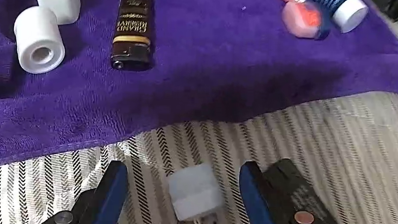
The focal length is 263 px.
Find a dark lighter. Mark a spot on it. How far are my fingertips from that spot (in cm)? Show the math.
Where the fingertips would meet: pixel (182, 168), depth ~ 13.1 cm
Dark lighter: pixel (133, 27), depth ~ 15.8 cm
Ahead = object depth - fingertip depth = 15.8 - 13.1 = 2.7 cm
Right of the fingertips ~ -3.1 cm
Down from the fingertips ~ -7.9 cm
Total distance = sqrt(ahead**2 + right**2 + down**2) = sqrt(2.7**2 + (-3.1)**2 + (-7.9)**2) = 8.9 cm
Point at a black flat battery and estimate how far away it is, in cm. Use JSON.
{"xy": [298, 190], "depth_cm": 12.0}
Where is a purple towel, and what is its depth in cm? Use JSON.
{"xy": [188, 68], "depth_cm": 16.0}
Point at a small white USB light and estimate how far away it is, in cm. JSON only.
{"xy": [196, 195], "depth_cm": 11.0}
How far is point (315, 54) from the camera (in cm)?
18.7
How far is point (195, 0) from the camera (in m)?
0.20
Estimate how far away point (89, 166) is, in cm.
12.4
